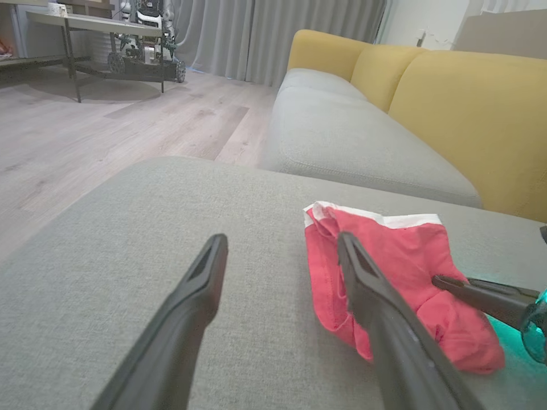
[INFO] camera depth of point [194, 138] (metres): 1.60
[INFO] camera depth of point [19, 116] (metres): 1.43
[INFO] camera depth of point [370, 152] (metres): 0.73
